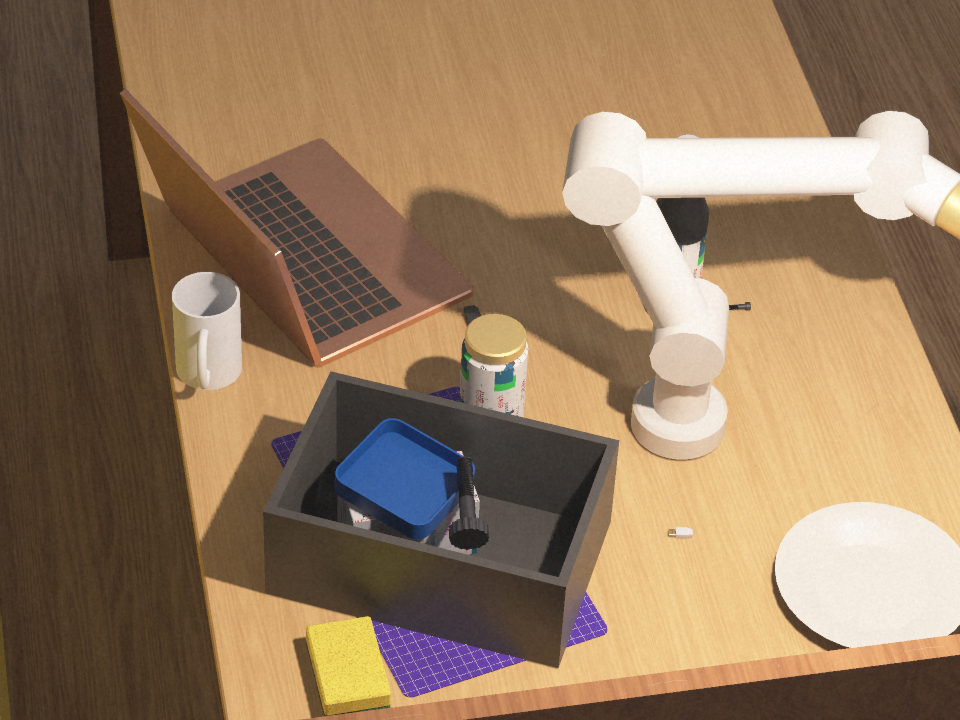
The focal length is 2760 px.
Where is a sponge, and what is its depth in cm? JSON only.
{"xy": [347, 666], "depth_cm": 262.4}
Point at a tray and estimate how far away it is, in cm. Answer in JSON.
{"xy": [401, 478], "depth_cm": 271.2}
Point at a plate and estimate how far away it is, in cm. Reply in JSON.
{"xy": [870, 575], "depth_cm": 276.0}
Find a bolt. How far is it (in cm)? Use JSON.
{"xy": [468, 522], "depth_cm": 263.4}
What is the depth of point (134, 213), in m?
4.14
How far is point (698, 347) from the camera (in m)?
2.76
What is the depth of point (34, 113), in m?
4.44
